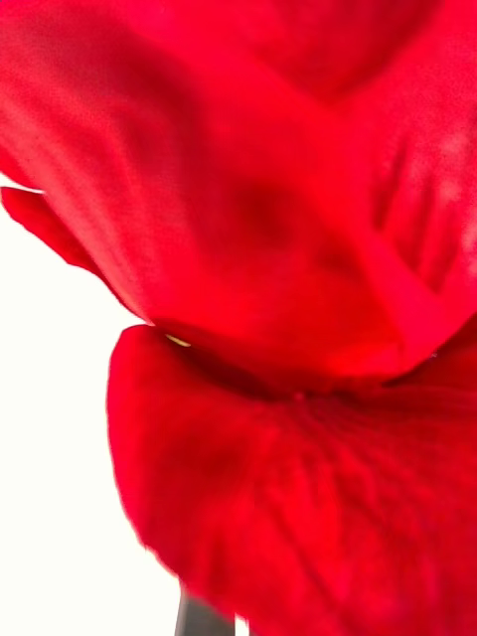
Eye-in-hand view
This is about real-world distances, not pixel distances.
From point x=36, y=307 to point x=31, y=341 it is nineteen millimetres.
Point x=30, y=355 is at a depth of two hundred eleven millimetres.
The distance between the lens and point x=54, y=503 is two hundred nineteen millimetres.
The distance from the camera to point x=36, y=307 is two hundred nine millimetres.
Looking through the camera, point x=46, y=297 is about two hundred ten millimetres away.
Judging by eye, point x=31, y=341 is two hundred ten millimetres from the camera.
